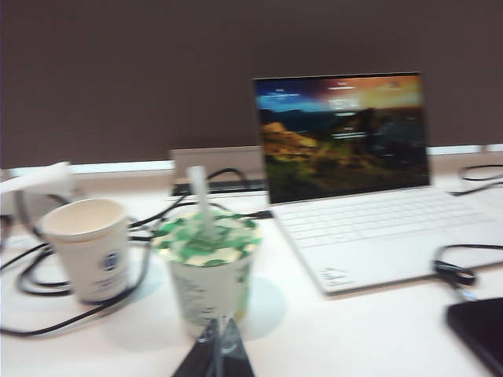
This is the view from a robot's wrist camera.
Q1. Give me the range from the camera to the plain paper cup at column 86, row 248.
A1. About 31.5 centimeters.

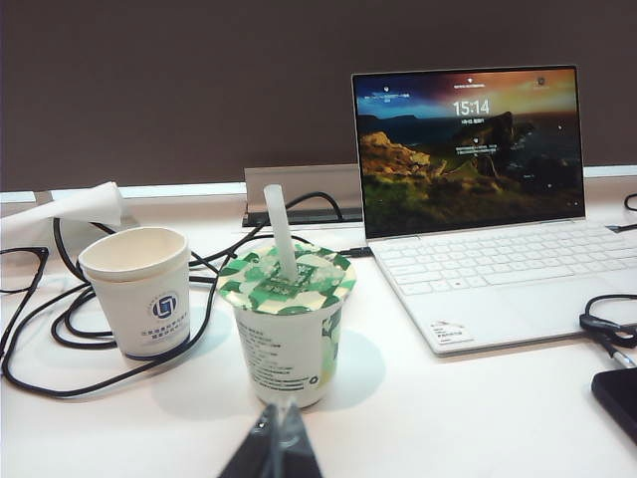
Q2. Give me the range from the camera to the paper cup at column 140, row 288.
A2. About 31.9 centimeters.

